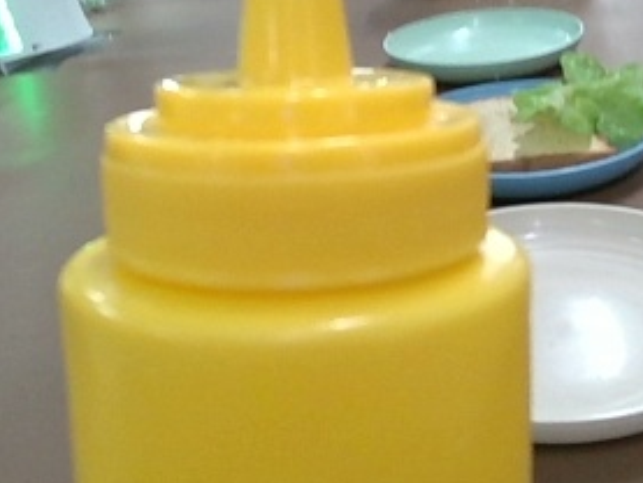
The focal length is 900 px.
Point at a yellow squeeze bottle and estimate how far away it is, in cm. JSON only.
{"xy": [298, 303], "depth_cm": 7.9}
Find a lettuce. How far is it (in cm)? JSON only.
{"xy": [602, 103], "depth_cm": 63.7}
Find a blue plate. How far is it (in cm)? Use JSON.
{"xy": [567, 179], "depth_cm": 56.8}
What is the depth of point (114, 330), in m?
0.080
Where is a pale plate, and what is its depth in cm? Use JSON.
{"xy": [453, 47], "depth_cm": 89.3}
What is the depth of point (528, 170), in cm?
60.0
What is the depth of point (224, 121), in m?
0.082
